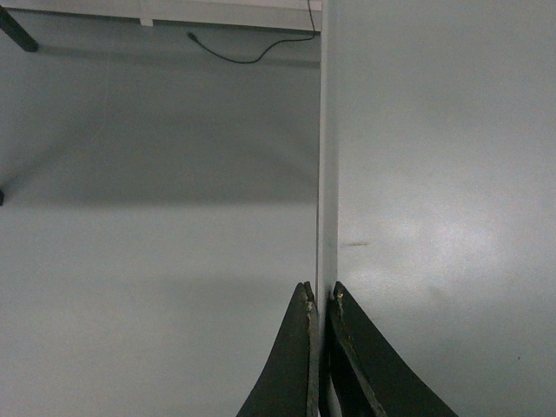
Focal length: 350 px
- depth from camera for the surface at (202, 38)
[millimetres] Leave out the unit.
= 1297
- Estimate depth: the surface at (429, 114). [millimetres] Leave out the unit.
= 127
- Say the depth of the surface at (367, 109). [millimetres] Leave out the unit.
= 131
